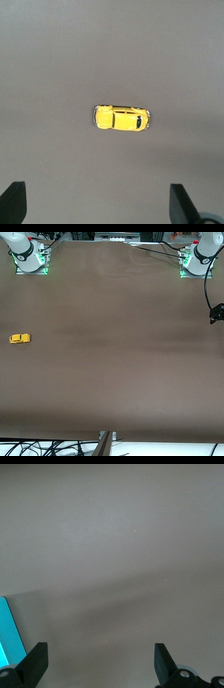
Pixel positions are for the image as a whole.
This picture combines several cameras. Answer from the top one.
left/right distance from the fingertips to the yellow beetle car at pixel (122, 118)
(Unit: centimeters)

Right by 2.6 cm

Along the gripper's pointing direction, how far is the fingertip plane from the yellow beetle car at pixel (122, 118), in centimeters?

31.1 cm

